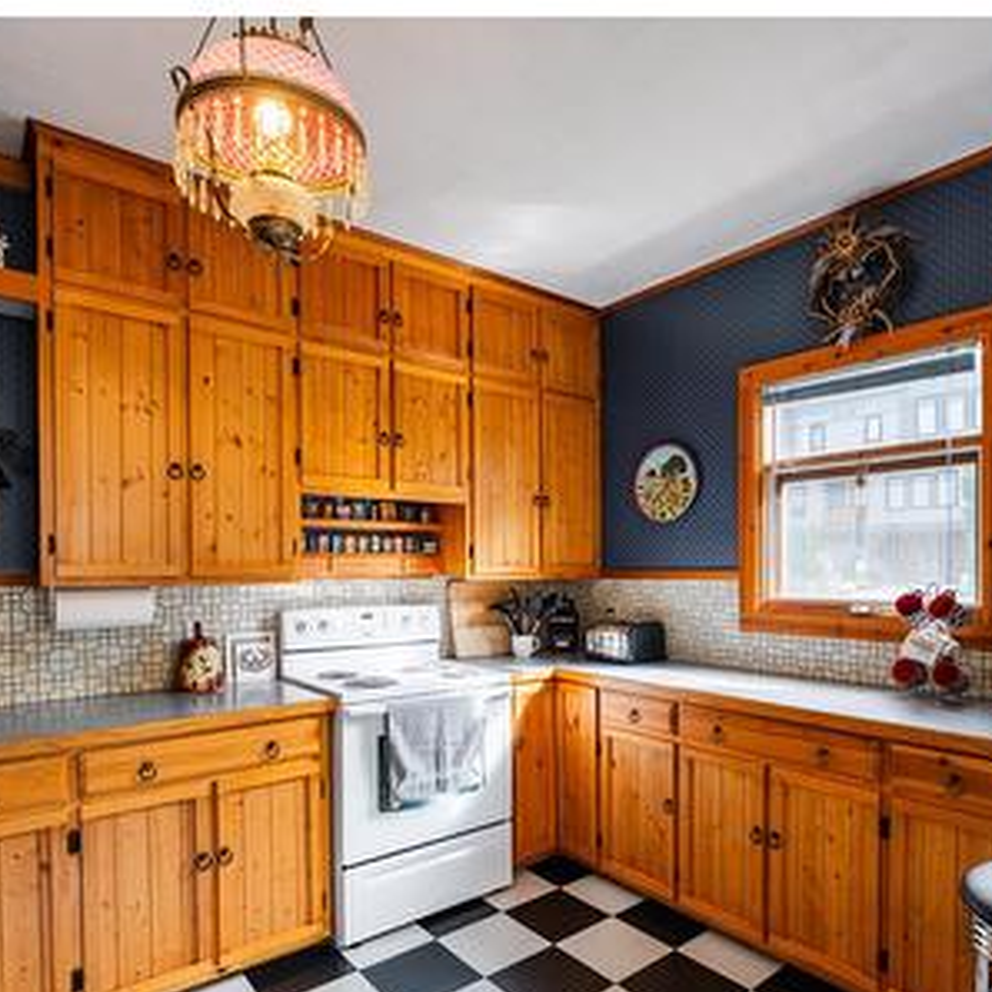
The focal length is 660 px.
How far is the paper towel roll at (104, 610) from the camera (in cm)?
230.3
